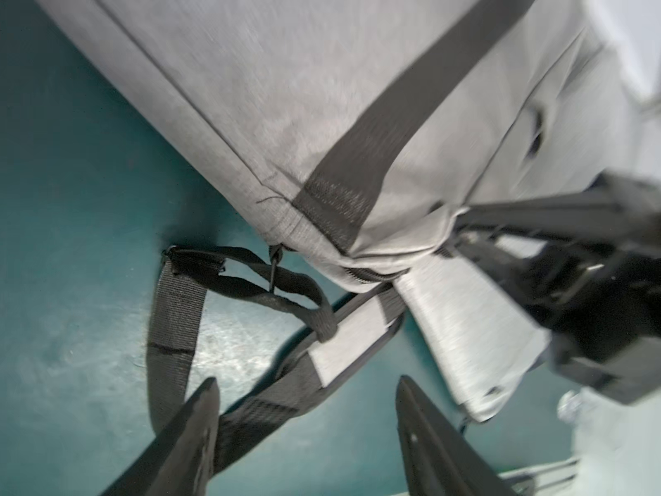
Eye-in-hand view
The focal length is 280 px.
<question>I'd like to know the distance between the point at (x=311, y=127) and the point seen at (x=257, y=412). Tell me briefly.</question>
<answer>21.2 cm</answer>
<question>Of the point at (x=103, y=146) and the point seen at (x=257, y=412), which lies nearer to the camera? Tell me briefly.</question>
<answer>The point at (x=103, y=146) sits closer.</answer>
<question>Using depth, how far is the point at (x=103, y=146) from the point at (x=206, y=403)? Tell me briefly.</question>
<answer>16.3 cm or so.</answer>
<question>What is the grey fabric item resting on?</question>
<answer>A dark teal surface</answer>
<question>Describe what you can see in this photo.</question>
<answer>A grey fabric item with dark straps, which looks like a bag, lies on a dark teal surface. Black straps trail from it across the surface, and one has a pale patch on it. A black mechanical gripper reaches in from the right, and two dark finger tips show at the bottom edge.</answer>
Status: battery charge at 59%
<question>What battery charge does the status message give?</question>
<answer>The battery charge is 59%.</answer>
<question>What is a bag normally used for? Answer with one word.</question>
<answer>Carrying</answer>
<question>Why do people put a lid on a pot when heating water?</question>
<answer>A lid keeps the heat in, so the water boils sooner.</answer>
